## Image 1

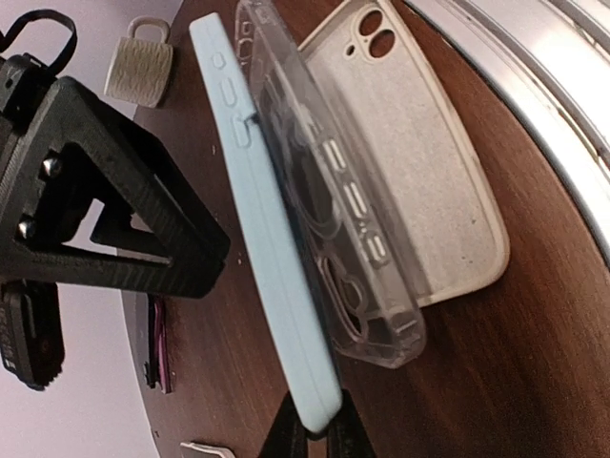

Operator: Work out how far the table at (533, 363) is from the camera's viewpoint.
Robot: 0.089 m.
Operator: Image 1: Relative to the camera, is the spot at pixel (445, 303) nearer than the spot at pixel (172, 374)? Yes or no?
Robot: Yes.
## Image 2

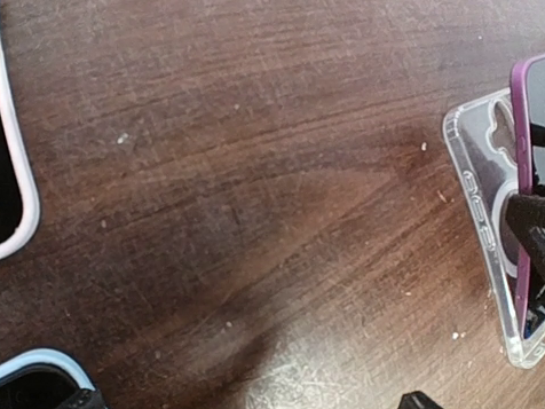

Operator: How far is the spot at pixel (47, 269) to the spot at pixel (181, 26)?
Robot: 0.099 m.
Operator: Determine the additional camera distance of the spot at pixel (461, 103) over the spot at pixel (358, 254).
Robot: 0.040 m.
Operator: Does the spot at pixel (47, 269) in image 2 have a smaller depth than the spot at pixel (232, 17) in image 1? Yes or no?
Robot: Yes.
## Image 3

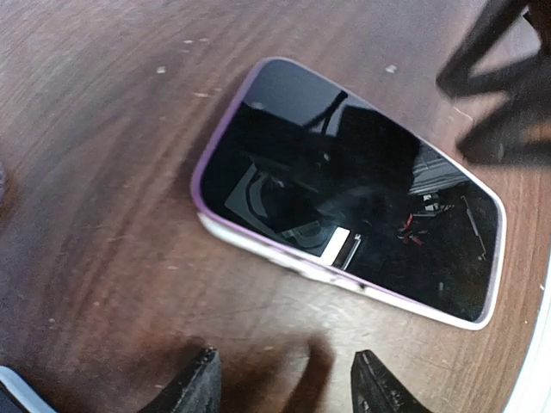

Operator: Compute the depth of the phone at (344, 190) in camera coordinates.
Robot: 0.106 m.
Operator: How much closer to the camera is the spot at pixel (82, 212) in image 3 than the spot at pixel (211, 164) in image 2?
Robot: 0.034 m.
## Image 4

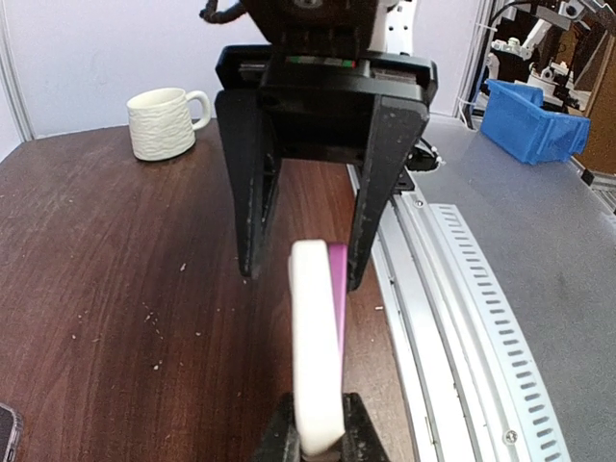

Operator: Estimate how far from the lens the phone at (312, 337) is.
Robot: 0.082 m.
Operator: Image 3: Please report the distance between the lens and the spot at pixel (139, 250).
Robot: 0.098 m.
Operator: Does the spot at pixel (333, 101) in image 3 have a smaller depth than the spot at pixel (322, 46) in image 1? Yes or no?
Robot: Yes.
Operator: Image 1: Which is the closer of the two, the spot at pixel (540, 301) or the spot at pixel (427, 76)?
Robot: The spot at pixel (540, 301).
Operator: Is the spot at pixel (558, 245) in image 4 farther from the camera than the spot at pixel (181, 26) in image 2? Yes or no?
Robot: Yes.
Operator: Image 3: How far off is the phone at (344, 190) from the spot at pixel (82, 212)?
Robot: 0.103 m.
